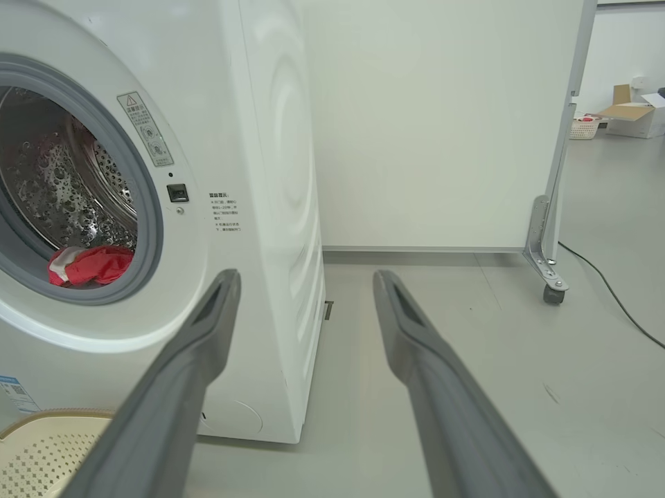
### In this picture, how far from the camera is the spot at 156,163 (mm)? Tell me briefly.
The spot at 156,163 is at a depth of 344 mm.

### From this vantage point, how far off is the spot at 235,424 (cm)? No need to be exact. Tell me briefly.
Along the camera's viewing axis, the spot at 235,424 is 53 cm out.

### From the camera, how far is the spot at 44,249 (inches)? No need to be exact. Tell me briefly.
Measured from the camera, the spot at 44,249 is 19 in away.

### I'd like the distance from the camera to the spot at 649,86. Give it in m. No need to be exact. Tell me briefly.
The camera is separated from the spot at 649,86 by 2.41 m.

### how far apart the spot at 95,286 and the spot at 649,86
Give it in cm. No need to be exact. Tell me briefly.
Between the spot at 95,286 and the spot at 649,86, the distance is 335 cm.

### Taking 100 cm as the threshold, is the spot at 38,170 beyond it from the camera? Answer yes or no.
No.

